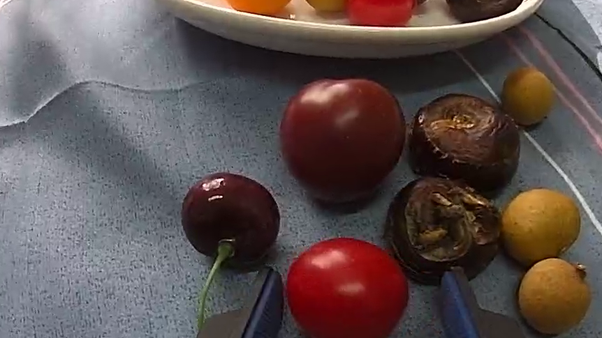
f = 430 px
[request] The red tomato at x=348, y=290 less wide than 6 centimeters?
[reply] Yes
[request] Can you tell how far the red tomato at x=348, y=290 is from the camera? In cm, please. Digits only.
[reply] 10.1
